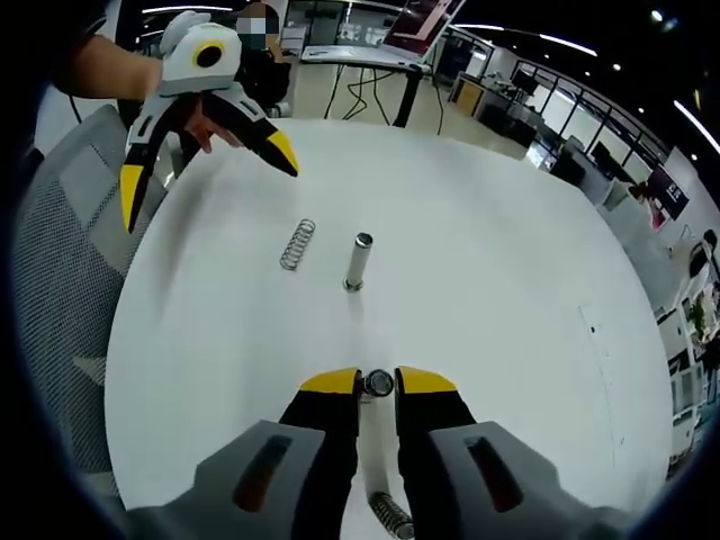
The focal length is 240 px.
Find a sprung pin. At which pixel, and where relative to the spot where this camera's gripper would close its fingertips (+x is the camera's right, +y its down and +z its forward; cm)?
(379, 386), offset (0.1, 0.1, -1.1)

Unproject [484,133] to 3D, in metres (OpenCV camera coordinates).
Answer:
(2.009, -2.330, 3.340)

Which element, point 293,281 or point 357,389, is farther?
point 293,281

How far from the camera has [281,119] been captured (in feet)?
1.295

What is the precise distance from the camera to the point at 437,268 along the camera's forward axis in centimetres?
23.4

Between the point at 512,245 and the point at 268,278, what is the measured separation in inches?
12.04

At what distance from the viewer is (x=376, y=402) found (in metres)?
0.148

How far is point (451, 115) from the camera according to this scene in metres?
3.451

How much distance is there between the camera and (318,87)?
2860mm

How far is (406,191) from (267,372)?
26.7 cm

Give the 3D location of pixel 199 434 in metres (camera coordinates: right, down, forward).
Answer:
(-0.118, 0.117, 0.102)

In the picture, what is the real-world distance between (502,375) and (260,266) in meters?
0.239

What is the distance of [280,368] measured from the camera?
14.9cm

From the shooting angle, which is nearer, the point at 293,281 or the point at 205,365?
the point at 205,365

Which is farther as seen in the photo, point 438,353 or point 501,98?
point 501,98

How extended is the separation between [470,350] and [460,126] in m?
3.995

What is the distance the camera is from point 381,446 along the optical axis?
0.423 ft

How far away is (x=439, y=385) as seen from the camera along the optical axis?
0.085 m
